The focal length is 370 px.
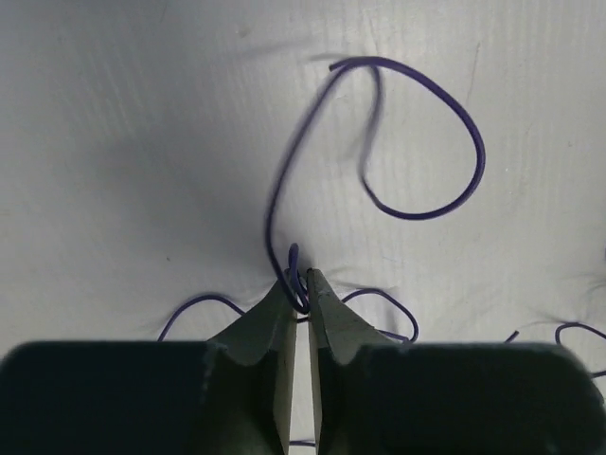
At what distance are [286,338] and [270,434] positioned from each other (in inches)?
0.88

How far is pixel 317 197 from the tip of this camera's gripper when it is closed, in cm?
3.4

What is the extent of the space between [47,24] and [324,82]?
78 millimetres

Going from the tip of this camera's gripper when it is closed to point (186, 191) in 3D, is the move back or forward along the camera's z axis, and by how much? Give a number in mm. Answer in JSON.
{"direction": "back", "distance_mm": 23}

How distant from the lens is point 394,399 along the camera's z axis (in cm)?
3.1

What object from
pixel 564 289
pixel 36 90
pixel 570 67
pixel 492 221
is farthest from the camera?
pixel 564 289

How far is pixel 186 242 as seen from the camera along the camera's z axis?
13.5 cm

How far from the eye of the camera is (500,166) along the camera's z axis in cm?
14.0

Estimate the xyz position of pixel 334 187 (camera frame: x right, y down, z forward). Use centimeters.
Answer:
(1.1, -1.7, 13.4)

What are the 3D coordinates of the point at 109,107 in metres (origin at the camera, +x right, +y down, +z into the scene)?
(-0.059, -0.038, 0.111)

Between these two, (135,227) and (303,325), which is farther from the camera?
(303,325)

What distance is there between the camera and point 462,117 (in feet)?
0.42

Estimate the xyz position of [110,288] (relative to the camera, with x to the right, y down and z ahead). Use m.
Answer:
(-0.074, 0.021, 0.139)

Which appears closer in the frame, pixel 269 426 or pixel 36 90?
pixel 269 426

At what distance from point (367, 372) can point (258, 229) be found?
0.11 m

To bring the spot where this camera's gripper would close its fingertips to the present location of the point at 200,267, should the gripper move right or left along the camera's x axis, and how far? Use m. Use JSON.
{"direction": "left", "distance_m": 0.038}

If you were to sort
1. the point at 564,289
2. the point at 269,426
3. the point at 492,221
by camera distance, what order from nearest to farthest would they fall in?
the point at 269,426
the point at 492,221
the point at 564,289

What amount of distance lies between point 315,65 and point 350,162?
0.111ft

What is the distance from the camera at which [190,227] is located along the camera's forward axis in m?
0.13

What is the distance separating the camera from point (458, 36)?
11.6 cm

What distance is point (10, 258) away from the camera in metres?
0.13

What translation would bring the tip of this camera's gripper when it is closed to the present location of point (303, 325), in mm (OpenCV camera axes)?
(1, 23, 12)

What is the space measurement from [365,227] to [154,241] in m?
0.08

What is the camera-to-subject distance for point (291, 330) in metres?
0.10

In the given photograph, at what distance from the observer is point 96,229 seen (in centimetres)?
12.8

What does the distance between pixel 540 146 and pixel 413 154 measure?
0.05 metres

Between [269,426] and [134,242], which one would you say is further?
[134,242]
